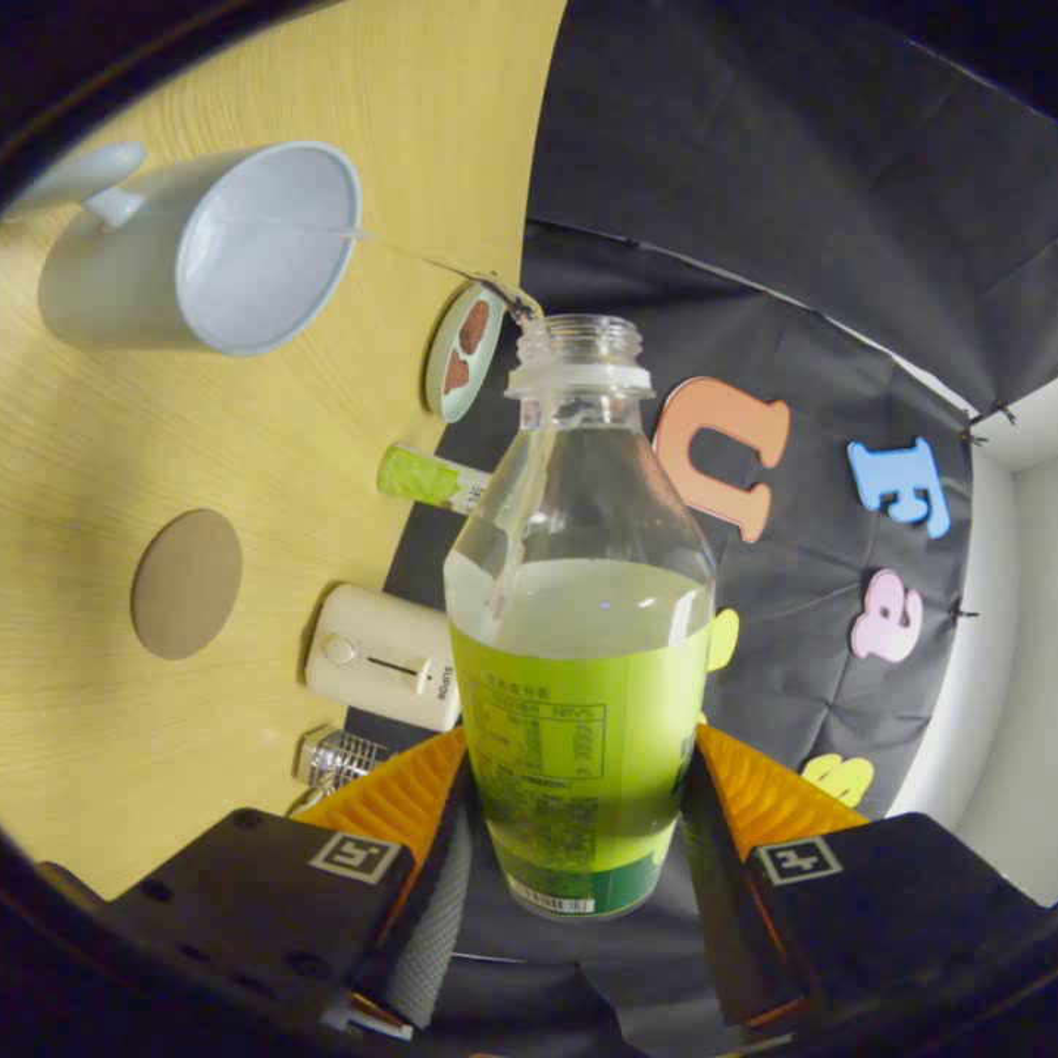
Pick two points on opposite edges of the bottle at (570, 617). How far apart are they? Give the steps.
Real span ≈ 5.7 cm
Edges: (448, 617), (710, 617)
Span in pixels = 710 - 448 = 262 px
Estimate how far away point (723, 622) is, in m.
0.868
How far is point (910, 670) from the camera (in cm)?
95.4
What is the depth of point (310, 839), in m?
0.063
